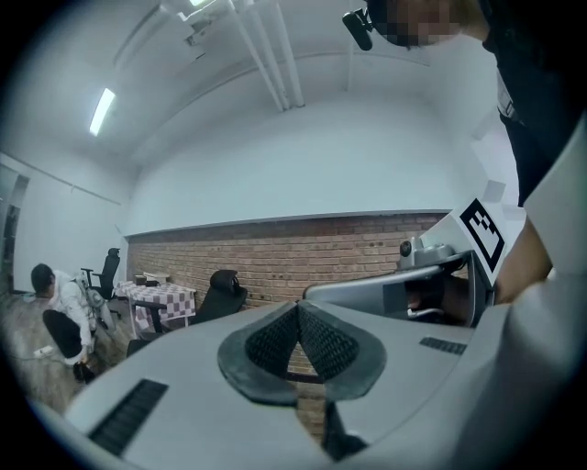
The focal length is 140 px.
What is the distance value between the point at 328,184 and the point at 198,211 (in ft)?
4.246

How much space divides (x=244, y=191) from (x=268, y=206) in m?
0.297

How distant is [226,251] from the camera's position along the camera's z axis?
1.247m

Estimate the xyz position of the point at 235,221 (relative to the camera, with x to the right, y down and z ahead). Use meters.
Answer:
(-0.516, -0.095, 1.145)

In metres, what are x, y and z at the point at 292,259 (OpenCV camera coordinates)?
(-0.021, 0.214, 1.095)

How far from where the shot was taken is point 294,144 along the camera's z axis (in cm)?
115.6

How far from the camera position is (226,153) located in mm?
1347

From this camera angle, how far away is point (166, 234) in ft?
5.034

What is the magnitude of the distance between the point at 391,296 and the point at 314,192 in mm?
1011

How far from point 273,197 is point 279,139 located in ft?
2.152

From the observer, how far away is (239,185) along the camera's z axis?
1196mm

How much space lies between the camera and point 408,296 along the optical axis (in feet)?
0.249

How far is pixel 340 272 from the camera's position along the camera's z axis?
99.4 centimetres

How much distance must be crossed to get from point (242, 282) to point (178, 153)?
7.562 ft

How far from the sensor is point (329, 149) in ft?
3.505

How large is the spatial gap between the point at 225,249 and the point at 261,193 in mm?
646

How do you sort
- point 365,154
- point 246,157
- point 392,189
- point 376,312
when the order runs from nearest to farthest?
point 376,312 < point 392,189 < point 365,154 < point 246,157

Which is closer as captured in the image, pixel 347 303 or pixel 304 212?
pixel 347 303

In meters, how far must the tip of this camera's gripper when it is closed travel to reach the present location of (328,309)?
0.030

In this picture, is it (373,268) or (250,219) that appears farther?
(250,219)

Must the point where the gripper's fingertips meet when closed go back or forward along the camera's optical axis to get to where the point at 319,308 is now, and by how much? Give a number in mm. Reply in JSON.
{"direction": "back", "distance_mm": 22}

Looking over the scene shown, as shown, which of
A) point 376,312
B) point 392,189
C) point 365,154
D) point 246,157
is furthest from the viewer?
point 246,157

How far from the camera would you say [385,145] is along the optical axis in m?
0.963

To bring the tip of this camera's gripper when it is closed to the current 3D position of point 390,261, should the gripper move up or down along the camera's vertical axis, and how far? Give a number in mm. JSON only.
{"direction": "down", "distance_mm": 165}

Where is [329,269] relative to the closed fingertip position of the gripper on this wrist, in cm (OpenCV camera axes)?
(25.8, 22.7, 90.6)

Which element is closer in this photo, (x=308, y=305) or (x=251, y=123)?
(x=308, y=305)

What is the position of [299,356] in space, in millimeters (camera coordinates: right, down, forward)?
(38, 1017, 910)
